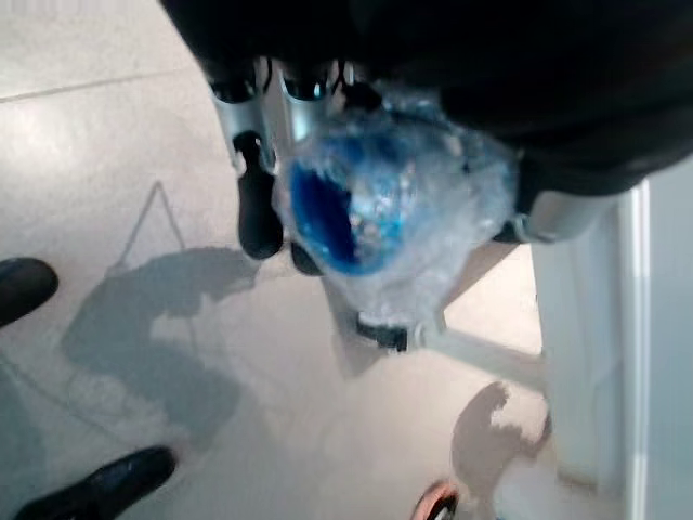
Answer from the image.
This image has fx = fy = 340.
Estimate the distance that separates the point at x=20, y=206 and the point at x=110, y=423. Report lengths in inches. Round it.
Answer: Approximately 12 in.
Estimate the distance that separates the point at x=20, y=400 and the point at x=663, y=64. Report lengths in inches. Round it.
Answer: Approximately 25 in.
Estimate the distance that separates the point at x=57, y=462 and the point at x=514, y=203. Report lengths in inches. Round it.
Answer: Approximately 25 in.
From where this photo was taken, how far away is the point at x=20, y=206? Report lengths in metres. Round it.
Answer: Approximately 0.41 m.
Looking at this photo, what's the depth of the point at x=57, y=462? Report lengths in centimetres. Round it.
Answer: Approximately 46 cm.
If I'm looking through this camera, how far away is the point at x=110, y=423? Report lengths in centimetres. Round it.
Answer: Approximately 49 cm.
